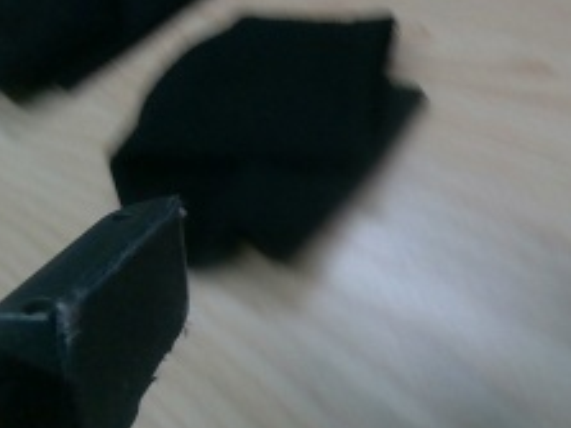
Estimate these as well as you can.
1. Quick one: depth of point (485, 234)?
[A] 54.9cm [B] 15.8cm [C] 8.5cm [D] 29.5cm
B
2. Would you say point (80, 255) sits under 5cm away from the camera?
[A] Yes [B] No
B
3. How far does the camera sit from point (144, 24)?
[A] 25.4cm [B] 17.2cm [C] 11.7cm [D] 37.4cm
A
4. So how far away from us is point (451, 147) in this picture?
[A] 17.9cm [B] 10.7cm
A
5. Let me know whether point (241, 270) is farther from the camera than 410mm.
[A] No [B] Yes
A
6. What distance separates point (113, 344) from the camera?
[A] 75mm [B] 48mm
A
